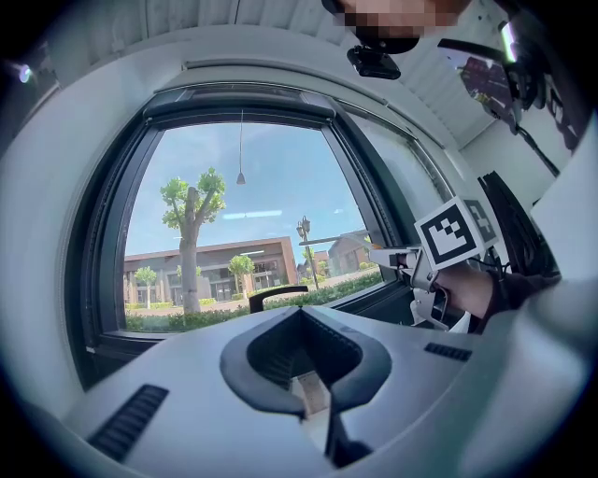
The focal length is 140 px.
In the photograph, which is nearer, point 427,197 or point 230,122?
point 230,122

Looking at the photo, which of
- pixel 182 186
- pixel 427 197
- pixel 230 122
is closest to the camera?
pixel 182 186

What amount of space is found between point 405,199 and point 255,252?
0.50m

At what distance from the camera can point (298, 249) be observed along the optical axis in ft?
1.22

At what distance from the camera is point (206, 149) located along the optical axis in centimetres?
38.1

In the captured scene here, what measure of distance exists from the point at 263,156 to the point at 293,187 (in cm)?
15.6

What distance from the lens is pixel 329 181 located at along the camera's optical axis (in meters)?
0.49

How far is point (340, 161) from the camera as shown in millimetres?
524

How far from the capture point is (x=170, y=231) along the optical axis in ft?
0.95

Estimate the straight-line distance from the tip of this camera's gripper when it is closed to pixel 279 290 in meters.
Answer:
0.18

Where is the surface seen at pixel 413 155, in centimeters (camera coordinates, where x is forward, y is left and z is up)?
(140.5, -153.4, 112.1)

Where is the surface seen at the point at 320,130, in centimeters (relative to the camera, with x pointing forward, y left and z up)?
(58.3, -11.2, 53.2)

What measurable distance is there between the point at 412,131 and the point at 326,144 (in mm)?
1149

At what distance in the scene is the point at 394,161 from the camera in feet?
3.55

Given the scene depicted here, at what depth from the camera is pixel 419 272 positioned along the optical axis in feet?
0.49

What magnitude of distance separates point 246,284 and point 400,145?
84.35 inches

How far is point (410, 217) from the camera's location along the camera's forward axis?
37.8 cm

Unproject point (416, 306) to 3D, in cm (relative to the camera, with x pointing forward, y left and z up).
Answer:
(16.7, -18.1, -10.3)

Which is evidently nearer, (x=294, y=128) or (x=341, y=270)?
(x=341, y=270)

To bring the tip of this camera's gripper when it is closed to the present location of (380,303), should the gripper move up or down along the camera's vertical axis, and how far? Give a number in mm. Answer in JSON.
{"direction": "down", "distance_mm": 98}

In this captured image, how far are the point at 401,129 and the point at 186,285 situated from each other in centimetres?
146.9

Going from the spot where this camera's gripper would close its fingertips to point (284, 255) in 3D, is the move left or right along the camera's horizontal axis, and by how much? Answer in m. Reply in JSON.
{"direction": "left", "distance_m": 0.042}

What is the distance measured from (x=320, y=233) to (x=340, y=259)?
0.313ft

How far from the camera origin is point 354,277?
392 mm

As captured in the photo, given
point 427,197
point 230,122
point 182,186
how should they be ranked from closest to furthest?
point 182,186, point 230,122, point 427,197

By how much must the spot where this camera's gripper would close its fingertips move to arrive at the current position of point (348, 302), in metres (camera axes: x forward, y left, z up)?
(0.188, -0.108, -0.090)

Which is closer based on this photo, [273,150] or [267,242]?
[267,242]
